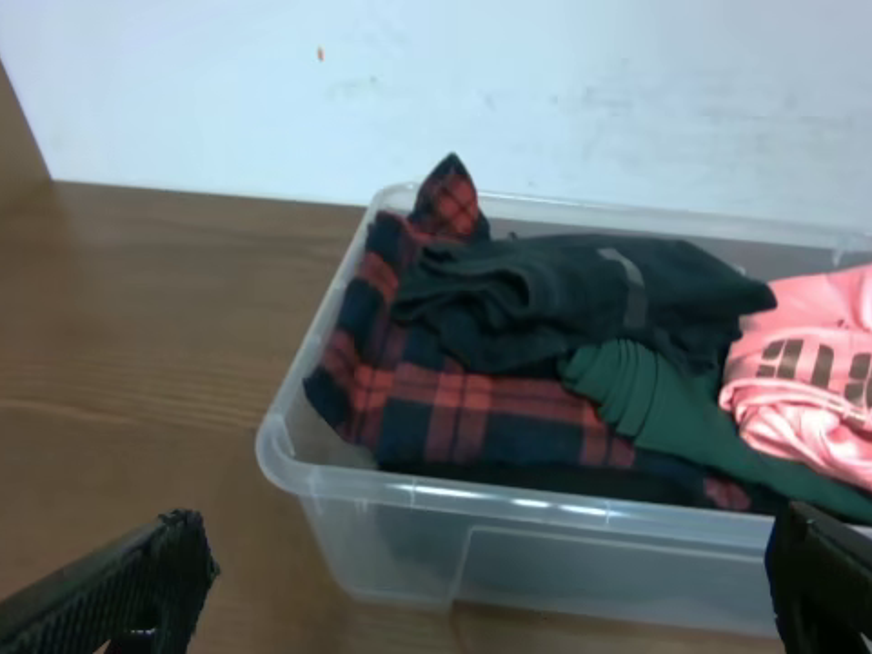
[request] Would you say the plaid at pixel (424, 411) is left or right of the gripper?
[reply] left
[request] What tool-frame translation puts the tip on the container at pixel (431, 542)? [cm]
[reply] 2.1 left, then 14.7 down, then 14.1 forward
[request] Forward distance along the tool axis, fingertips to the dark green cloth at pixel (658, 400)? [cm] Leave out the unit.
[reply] 18.4
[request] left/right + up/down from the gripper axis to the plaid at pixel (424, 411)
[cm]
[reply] 2.5 left, then 9.7 down
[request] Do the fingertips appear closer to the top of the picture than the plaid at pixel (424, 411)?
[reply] no
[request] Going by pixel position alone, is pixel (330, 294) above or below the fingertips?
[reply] above
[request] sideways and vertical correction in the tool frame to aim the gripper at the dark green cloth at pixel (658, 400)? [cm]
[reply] 9.4 right, then 9.3 down
